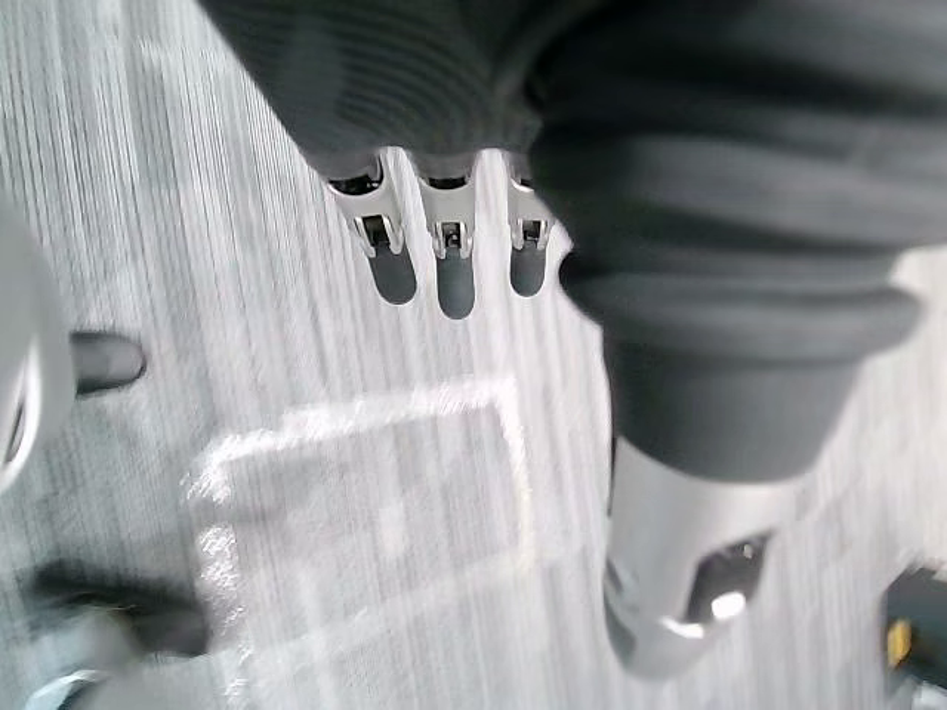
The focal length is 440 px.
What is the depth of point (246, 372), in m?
0.52
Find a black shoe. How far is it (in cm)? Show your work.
Pixel: (110, 361)
Endpoints: (105, 332), (113, 387)
Apparent size = √((113 − 105)² + (387 − 332)²) = 56 px
Actual size ≈ 5.7 cm
Distance from the camera = focal length × actual size / apparent size = 440 × 5.7 / 56 = 44.8 cm
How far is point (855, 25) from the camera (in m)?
0.04
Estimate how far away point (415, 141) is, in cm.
8.5
